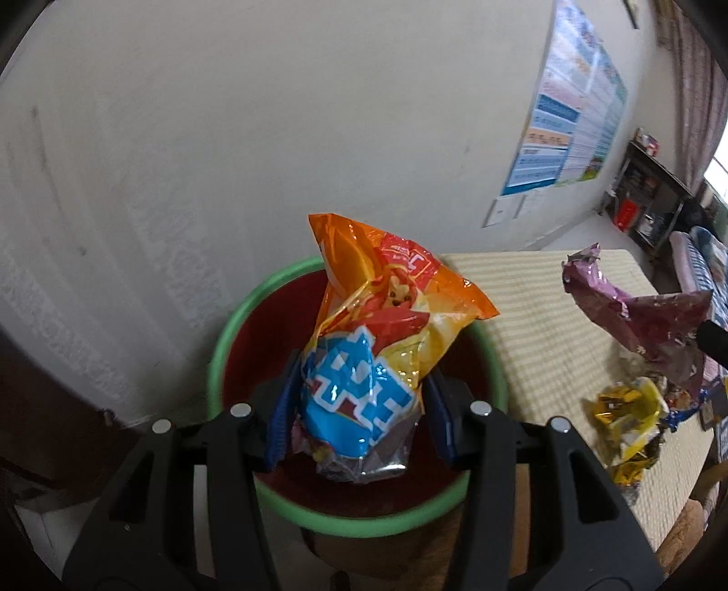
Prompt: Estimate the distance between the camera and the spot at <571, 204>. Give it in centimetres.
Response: 106.2

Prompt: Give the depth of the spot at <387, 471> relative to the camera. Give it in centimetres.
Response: 7.8

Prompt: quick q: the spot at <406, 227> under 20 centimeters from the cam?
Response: no

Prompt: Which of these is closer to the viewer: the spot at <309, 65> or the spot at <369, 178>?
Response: spot at <309, 65>

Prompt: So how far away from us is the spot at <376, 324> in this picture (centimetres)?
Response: 8.9

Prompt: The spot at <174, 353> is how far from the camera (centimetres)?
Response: 39.6

